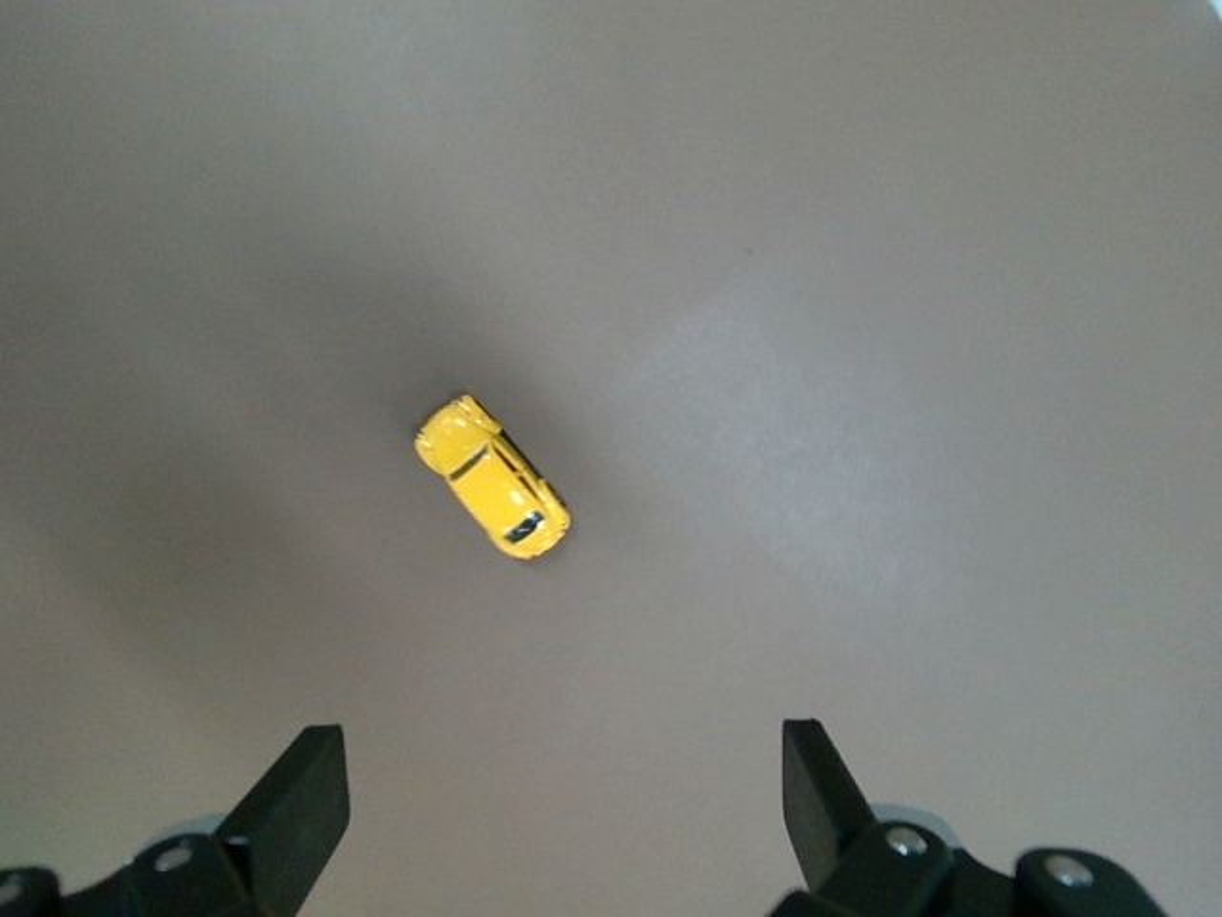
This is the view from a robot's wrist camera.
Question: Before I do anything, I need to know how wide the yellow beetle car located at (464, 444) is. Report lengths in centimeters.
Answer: 4.3 cm.

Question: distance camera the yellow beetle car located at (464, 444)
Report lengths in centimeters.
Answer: 41.9 cm.

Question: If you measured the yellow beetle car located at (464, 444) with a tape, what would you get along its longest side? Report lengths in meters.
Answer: 0.102 m.

